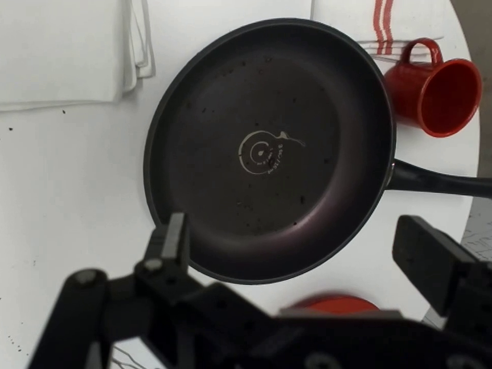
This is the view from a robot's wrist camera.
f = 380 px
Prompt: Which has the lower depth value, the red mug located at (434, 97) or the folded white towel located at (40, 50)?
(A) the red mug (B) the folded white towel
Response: B

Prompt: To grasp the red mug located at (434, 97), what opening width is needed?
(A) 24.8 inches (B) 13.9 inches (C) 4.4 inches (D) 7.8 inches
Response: C

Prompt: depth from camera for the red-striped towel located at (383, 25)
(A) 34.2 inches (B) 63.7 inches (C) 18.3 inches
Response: C

